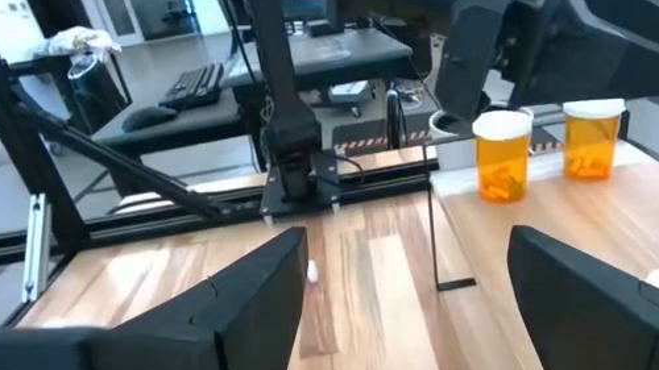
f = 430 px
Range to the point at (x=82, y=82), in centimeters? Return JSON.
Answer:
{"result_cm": 167.1}
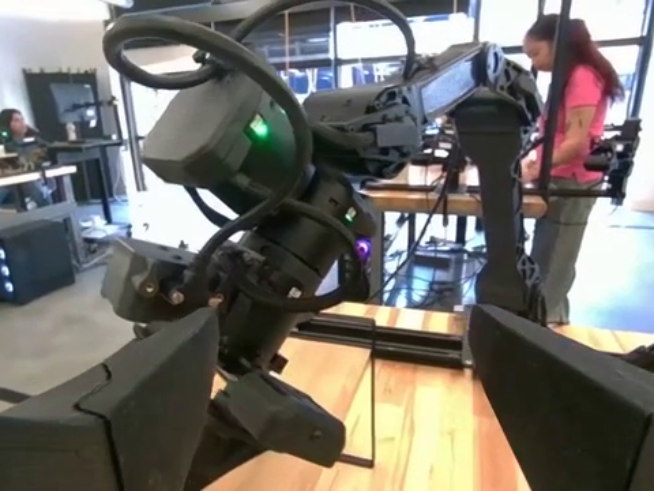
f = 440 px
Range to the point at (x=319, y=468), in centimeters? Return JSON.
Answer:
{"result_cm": 48.7}
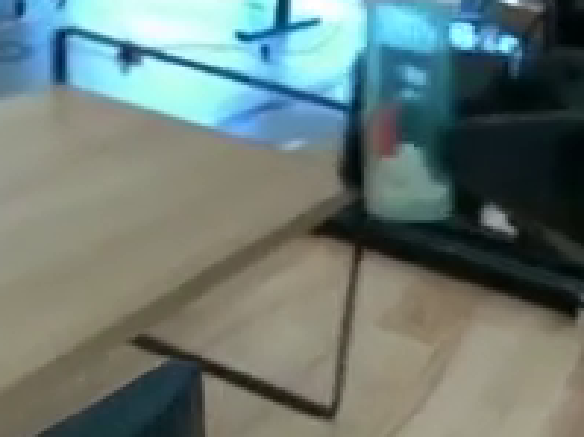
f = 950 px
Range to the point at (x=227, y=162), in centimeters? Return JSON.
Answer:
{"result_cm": 47.8}
